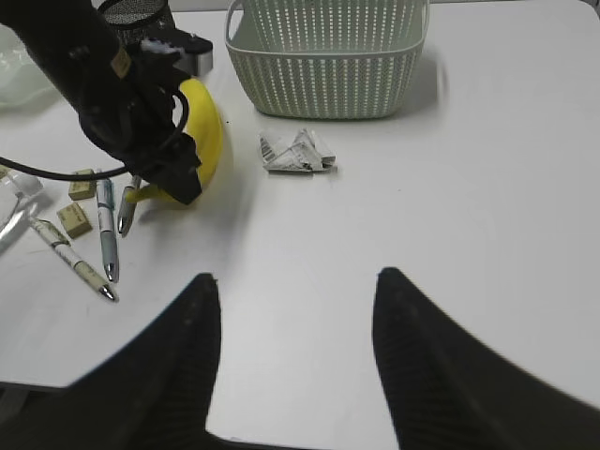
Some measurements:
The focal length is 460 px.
1. The grey pen at pixel (105,201): nearer than 67 cm to the end effector's fingertips? Yes or no?
Yes.
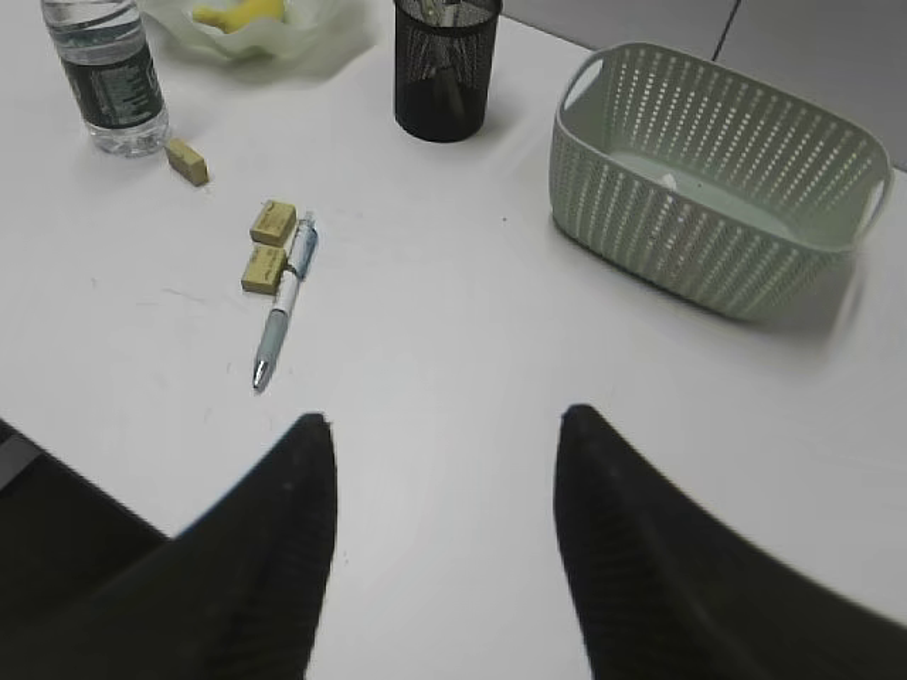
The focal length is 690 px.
2. The grey pen at pixel (306,237): nearer than 80 cm to the end effector's fingertips? Yes or no?
Yes.
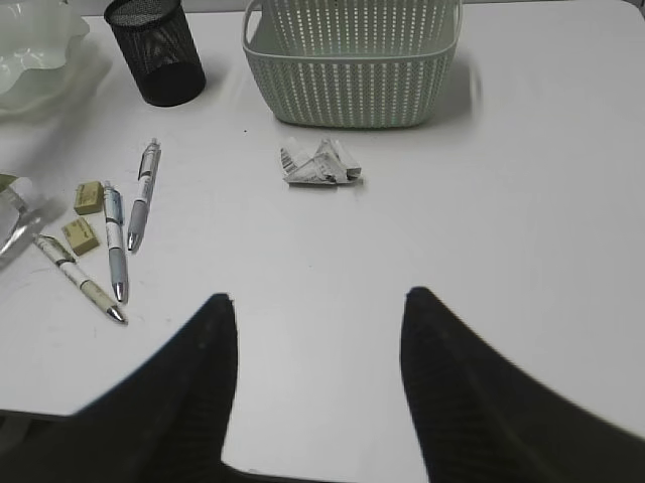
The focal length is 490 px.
3. The grey pen at pixel (151,156): nearer than 93 cm to the end effector's fingertips? Yes or no?
Yes.
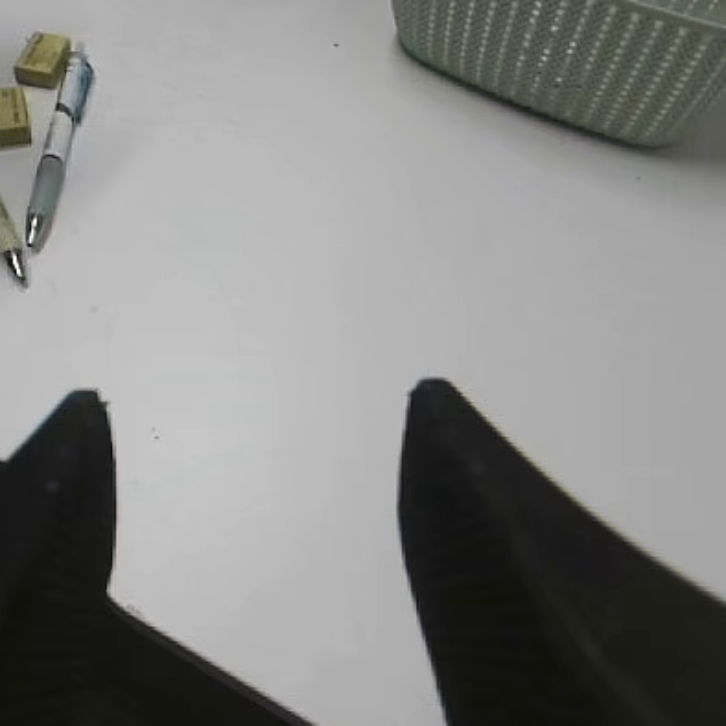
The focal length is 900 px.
4. The tan eraser at pixel (6,111): nearer than 22 cm to the end effector's fingertips? Yes or no?
No.
